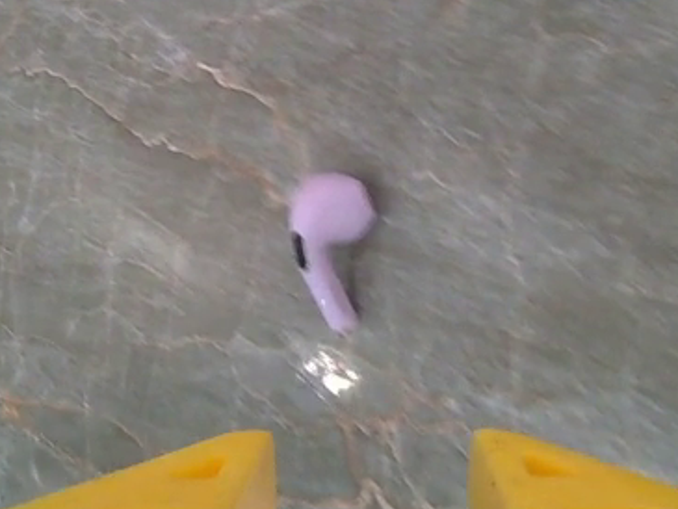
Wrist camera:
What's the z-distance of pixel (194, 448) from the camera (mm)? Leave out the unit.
86
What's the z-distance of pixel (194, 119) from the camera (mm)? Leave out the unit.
173
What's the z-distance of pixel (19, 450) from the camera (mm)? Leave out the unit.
225
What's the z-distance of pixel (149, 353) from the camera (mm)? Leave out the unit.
191
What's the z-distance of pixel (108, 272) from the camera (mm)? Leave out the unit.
195
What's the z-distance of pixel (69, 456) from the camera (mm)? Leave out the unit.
213
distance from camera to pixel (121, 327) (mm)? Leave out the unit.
195
